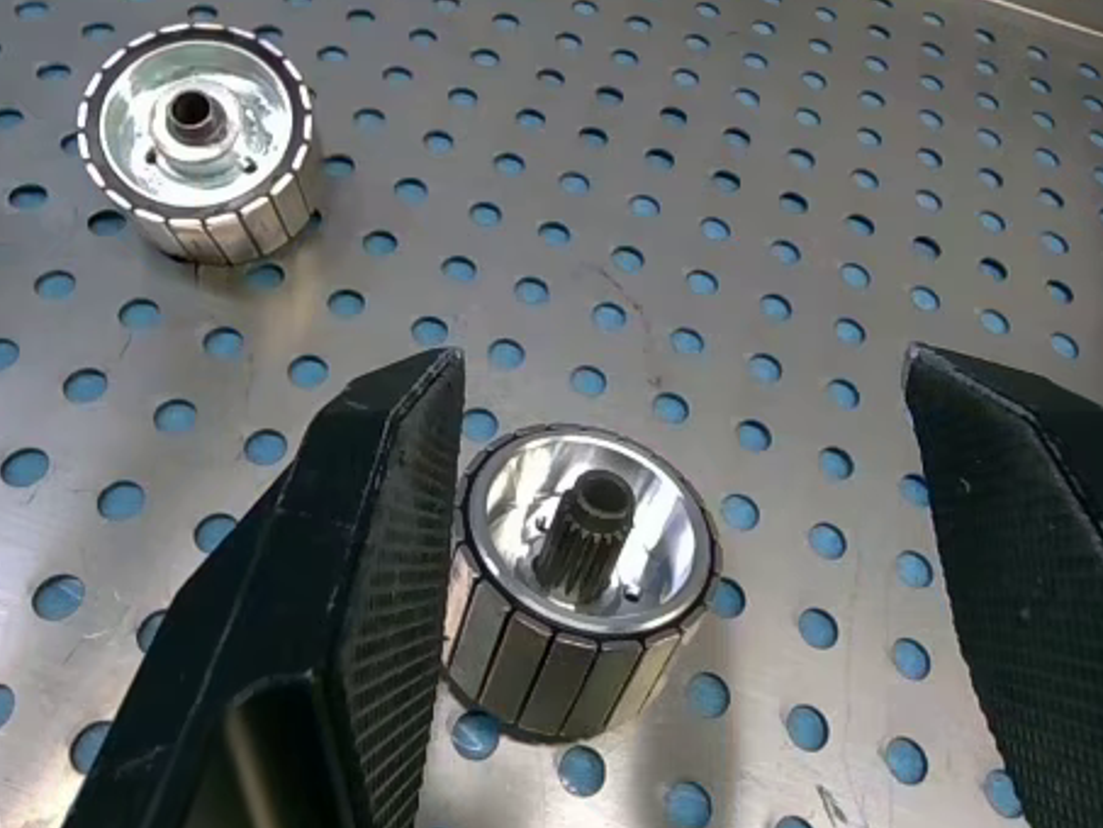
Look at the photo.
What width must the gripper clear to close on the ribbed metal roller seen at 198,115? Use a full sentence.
For the ribbed metal roller seen at 198,115, the width is 3.7 cm.
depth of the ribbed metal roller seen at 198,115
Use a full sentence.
Measured from the camera, the ribbed metal roller seen at 198,115 is 15.9 cm away.
